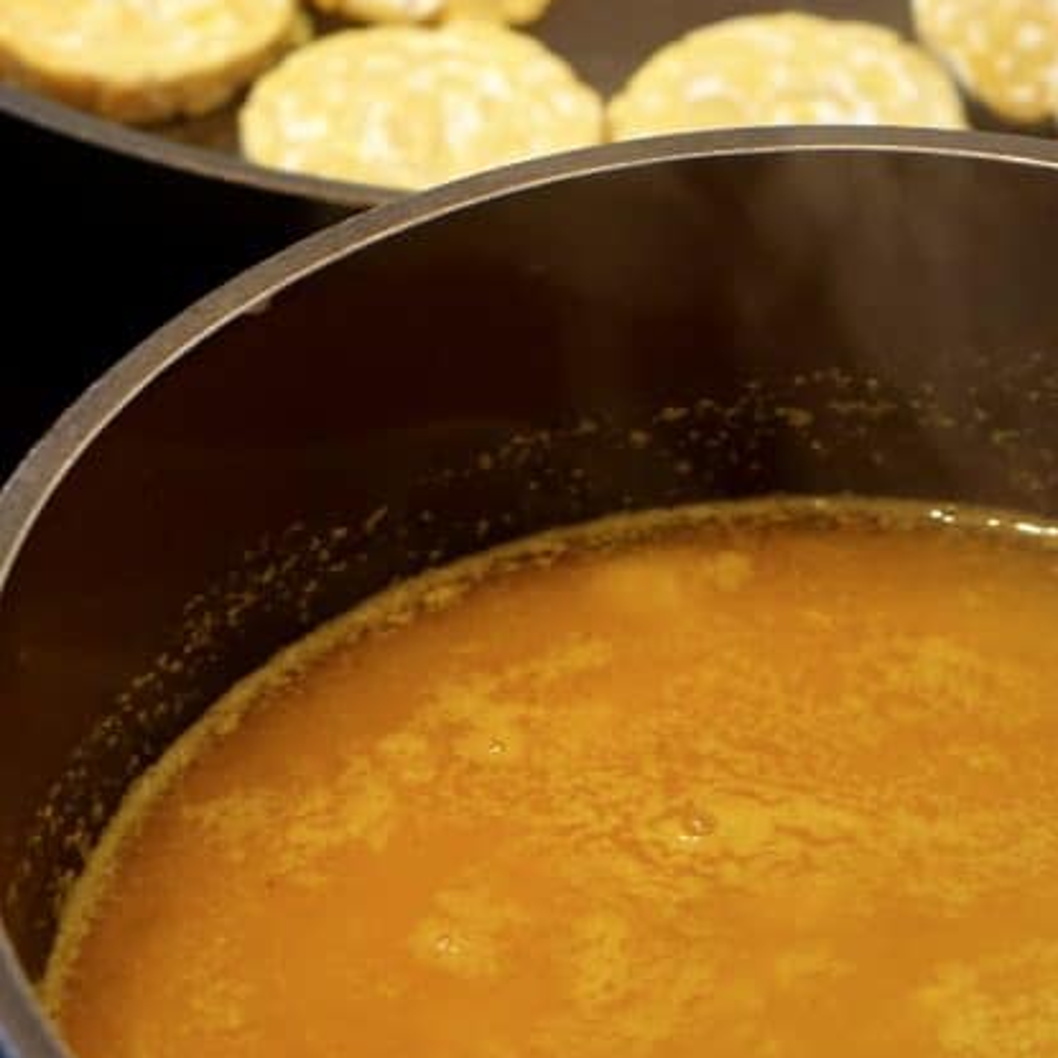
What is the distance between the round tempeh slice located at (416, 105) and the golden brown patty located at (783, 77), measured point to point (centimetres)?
6.6 cm
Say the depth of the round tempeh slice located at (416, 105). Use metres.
0.852 m
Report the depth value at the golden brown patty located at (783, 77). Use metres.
0.854 m
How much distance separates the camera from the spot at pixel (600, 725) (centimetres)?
69.1 cm
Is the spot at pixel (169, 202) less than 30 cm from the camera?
No
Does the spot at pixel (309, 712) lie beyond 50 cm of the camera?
Yes
